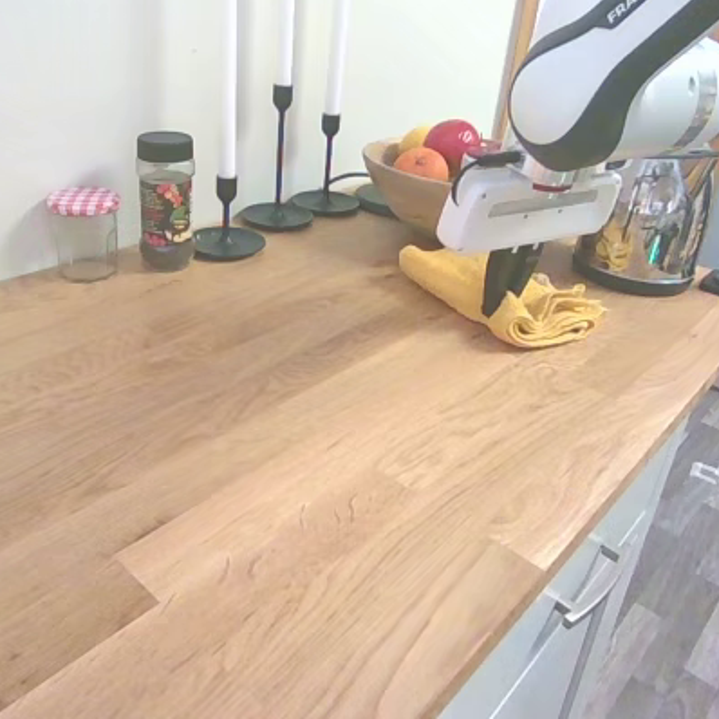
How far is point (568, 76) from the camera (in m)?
0.484
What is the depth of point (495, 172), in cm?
64.9
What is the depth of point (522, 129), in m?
0.521
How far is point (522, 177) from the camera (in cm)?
65.1
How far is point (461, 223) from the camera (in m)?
0.648
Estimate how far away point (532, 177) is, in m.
0.643
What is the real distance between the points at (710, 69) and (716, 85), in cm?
1.3
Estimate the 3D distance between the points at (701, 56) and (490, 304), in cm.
31.9
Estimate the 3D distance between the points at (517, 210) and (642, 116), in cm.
18.8
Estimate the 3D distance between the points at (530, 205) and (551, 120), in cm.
18.9
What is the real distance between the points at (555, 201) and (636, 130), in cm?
19.3
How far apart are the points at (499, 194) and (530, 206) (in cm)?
5.1
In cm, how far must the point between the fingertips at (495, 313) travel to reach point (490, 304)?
1.6
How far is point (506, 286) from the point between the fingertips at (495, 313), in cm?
4.7
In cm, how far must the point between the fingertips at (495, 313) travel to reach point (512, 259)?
8.0
